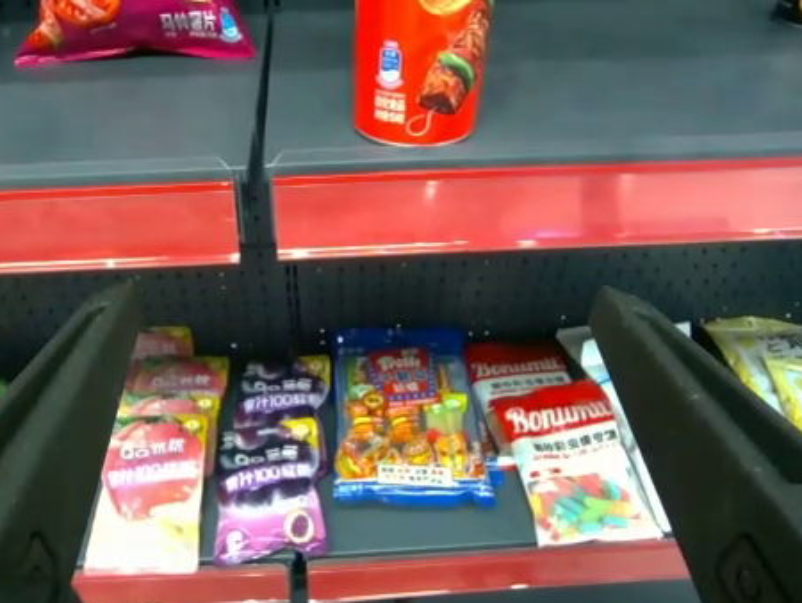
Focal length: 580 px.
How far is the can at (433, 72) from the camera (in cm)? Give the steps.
True size ≈ 6.2 cm
Edges: (356, 71), (484, 73)
Apparent size = √((484 − 356)² + (73 − 71)²) = 128 px
Depth = focal length × true size / apparent size = 580 × 6.2 / 128 = 28.1 cm
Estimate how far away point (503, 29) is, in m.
0.43
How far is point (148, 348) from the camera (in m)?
0.74
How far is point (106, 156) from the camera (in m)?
0.29
